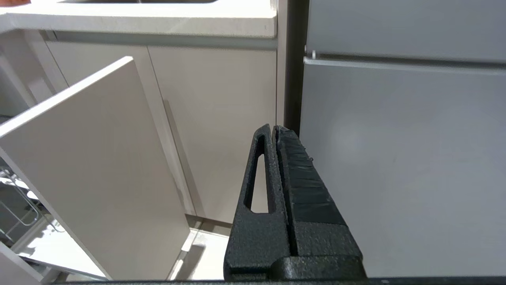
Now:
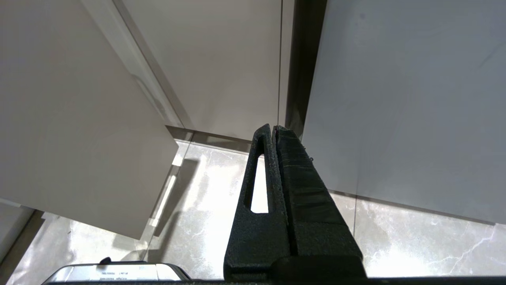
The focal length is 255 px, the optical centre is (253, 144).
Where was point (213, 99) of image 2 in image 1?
[224, 190]
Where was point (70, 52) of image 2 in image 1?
[141, 150]
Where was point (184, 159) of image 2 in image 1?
[192, 245]
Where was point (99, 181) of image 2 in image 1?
[131, 247]
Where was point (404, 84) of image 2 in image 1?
[352, 176]
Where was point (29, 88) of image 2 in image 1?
[116, 170]
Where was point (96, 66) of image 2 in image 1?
[151, 160]
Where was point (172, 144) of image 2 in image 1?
[184, 229]
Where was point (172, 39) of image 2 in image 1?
[202, 146]
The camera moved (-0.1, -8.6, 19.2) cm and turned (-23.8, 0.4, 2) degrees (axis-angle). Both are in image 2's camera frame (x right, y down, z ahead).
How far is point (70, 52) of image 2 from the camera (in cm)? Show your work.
Match in image 1: (141, 150)
Lens distortion: small
With the camera's turn undone = (141, 150) rotated by (23.8, -0.4, -2) degrees = (128, 43)
Shift in x = 128 − 70 = 58 px
Pixels from centre = 128 − 253 = -125 px
Depth = (focal length × move right − pixels from centre × move ahead) / shift = (255 × (-0.1) − (-125) × 19.2) / 58 = (-25.5 − (-2400)) / 58 = 2374.5 / 58 = 40.9 cm
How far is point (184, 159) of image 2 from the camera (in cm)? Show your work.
Match in image 1: (192, 245)
Lens distortion: small
With the camera's turn undone = (192, 245) rotated by (23.8, -0.4, -2) degrees = (196, 136)
Shift in y = 136 − 159 = -23 px
Pixels from centre = 136 − 144 = -8 px
Depth = (focal length × move down − pixels from centre × move ahead) / shift = (255 × (-8.6) − (-8) × 19.2) / (-23) = (-2193 − (-153.6)) / (-23) = -2039.4 / (-23) = 88.7 cm
